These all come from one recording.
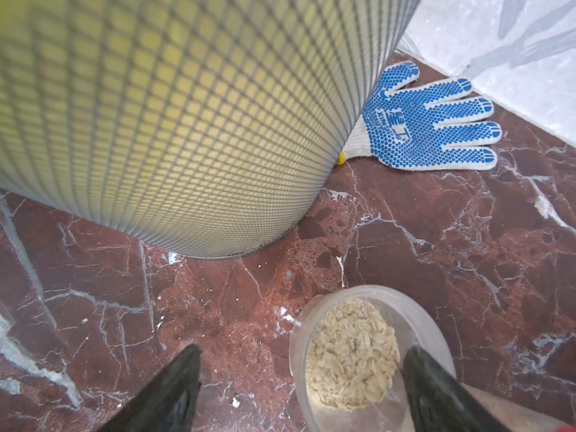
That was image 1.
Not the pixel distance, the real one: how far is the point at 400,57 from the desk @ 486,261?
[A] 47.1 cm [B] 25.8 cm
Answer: B
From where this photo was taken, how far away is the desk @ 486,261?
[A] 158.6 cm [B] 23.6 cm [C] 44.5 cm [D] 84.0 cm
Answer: B
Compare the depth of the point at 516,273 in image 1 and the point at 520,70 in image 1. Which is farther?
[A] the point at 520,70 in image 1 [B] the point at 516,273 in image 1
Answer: A
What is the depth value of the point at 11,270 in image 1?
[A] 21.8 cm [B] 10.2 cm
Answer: A
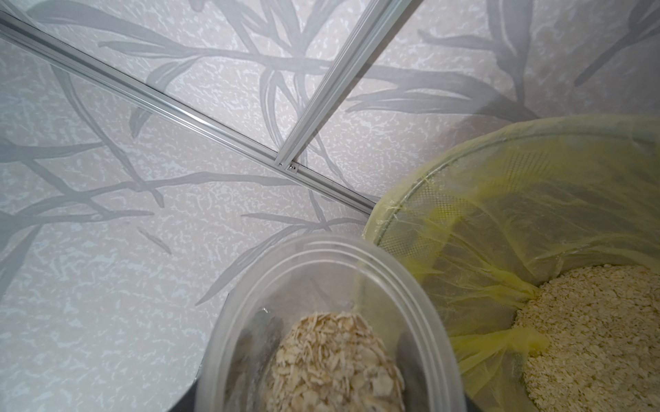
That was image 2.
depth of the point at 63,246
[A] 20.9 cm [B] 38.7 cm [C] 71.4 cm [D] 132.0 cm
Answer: B
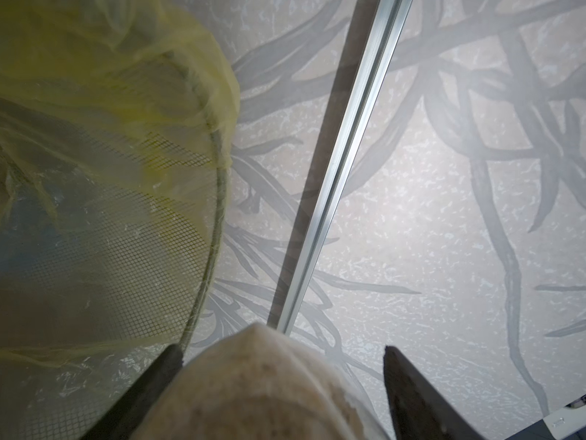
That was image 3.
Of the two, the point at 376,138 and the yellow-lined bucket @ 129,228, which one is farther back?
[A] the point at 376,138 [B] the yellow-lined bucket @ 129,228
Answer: A
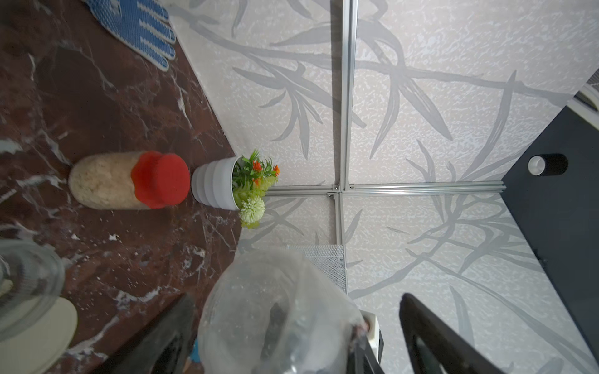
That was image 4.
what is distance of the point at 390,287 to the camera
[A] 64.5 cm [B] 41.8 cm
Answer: A
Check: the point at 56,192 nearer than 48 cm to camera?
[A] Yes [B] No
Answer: A
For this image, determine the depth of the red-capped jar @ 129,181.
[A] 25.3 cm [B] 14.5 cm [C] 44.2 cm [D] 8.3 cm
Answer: A
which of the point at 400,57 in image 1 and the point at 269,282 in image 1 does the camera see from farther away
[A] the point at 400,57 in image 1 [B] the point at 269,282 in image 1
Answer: A
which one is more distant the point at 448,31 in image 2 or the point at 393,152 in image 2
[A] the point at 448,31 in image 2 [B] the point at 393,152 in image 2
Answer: B
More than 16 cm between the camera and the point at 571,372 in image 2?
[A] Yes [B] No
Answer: A
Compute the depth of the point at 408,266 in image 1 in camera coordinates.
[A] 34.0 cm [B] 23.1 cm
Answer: B
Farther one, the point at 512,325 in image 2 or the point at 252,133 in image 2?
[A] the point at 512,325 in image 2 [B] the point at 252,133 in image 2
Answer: B
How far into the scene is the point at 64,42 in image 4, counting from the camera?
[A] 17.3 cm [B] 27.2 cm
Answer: B
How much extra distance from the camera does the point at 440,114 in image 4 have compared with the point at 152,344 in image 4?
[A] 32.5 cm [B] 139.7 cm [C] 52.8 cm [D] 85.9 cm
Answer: C
